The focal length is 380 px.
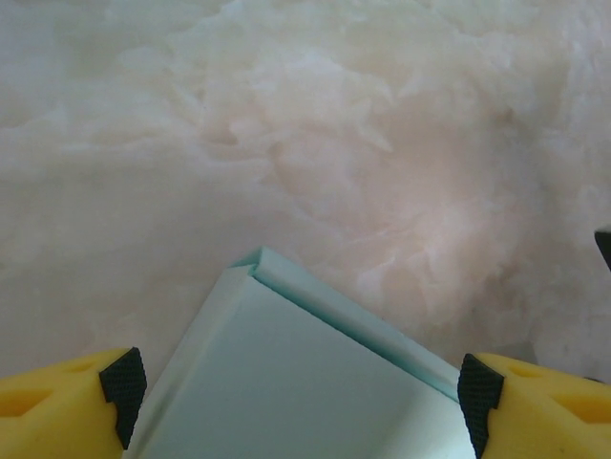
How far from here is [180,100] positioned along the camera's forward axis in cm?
14.0

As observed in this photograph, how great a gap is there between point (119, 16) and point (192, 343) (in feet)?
0.396

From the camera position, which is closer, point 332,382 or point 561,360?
point 332,382

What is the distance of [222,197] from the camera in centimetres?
14.0

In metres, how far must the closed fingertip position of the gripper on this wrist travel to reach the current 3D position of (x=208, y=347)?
0.029

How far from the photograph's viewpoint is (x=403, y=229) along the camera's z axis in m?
0.165

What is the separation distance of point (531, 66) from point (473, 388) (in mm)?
203

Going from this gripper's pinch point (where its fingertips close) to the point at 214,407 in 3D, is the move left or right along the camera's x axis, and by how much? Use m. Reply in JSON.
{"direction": "left", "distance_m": 0.025}

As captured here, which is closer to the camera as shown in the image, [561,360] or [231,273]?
[231,273]

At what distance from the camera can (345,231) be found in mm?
154

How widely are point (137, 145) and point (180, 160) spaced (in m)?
0.015

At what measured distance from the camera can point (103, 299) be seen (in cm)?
12.1

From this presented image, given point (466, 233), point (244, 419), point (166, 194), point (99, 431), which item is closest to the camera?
point (99, 431)

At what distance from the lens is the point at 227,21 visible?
152 millimetres

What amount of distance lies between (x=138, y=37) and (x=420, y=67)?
0.128 meters

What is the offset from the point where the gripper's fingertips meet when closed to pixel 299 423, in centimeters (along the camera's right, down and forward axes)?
(-0.1, 2.5, 2.2)

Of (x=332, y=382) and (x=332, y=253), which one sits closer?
(x=332, y=382)

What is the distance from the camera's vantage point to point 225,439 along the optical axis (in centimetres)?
10.9

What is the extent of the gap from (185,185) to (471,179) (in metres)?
0.134

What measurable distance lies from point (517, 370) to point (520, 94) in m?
0.182

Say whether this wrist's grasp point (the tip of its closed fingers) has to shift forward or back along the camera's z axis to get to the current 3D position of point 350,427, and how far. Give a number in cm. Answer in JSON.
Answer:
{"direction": "forward", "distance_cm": 2.7}

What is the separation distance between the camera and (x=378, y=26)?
17.9 centimetres

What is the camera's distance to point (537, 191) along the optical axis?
0.649ft

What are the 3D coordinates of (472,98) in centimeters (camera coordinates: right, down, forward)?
(8.9, -6.9, 19.2)

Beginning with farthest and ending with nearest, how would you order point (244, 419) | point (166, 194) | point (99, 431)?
point (166, 194) > point (244, 419) > point (99, 431)

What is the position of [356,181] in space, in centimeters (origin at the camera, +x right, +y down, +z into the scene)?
(2.4, -2.2, 16.0)

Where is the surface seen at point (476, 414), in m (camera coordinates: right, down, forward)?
(0.041, 0.042, 0.087)
